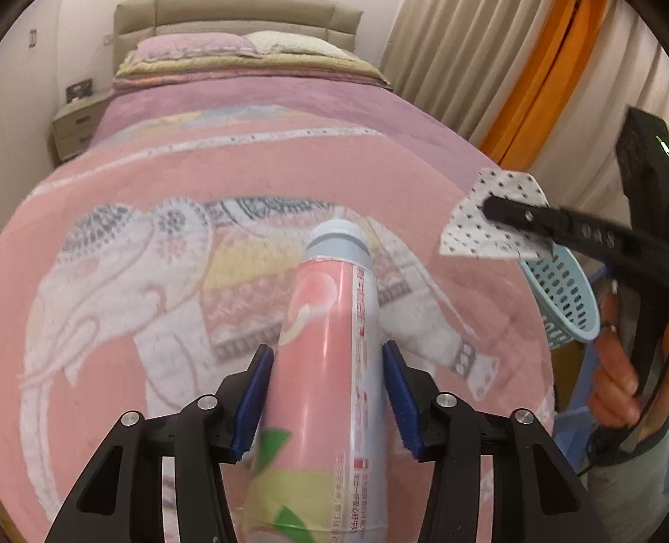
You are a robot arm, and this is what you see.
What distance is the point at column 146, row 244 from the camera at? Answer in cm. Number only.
15.6
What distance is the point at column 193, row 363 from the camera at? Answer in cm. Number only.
12.5
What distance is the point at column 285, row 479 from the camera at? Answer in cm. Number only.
6.5
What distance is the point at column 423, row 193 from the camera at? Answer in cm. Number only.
27.9
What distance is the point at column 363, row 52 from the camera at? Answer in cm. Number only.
190.5
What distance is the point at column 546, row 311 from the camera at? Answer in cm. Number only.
27.0
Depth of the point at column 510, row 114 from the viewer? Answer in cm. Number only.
134.4
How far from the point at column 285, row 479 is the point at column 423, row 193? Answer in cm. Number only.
28.4
